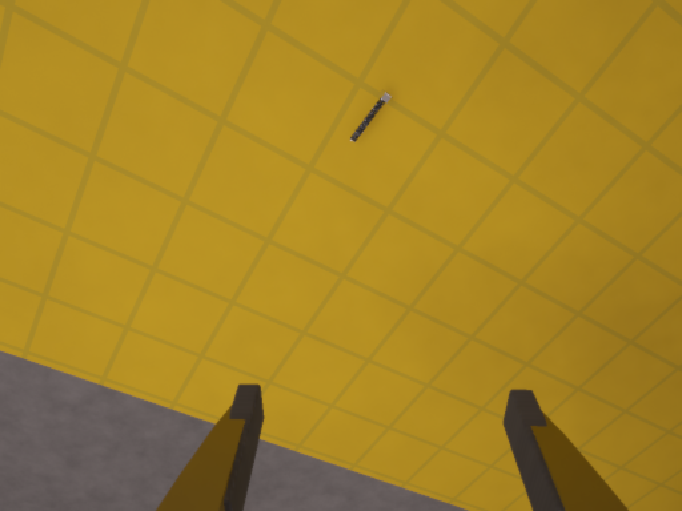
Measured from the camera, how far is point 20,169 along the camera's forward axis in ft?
0.807

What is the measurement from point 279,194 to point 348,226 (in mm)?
44

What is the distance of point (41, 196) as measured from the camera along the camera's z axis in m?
0.254

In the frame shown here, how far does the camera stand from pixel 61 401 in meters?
1.234

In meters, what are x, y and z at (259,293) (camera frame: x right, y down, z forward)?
(-0.051, 0.024, 0.291)

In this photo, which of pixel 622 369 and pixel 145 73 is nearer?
pixel 145 73

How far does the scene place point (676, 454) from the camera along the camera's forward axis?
1.278 feet

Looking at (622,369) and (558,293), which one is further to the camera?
(622,369)

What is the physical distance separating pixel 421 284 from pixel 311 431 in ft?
0.503

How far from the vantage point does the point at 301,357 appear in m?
0.319

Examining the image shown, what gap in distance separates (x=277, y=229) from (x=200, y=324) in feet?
0.285

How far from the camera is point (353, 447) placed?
36.9 cm

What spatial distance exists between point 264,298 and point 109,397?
3.777 ft

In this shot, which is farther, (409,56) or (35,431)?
(35,431)

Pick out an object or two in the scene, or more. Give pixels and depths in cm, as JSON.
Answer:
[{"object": "bolt", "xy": [372, 115], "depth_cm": 23.5}]

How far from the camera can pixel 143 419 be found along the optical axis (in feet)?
4.203

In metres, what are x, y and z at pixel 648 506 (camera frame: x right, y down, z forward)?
(0.282, 0.230, 0.426)

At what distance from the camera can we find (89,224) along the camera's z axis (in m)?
0.263
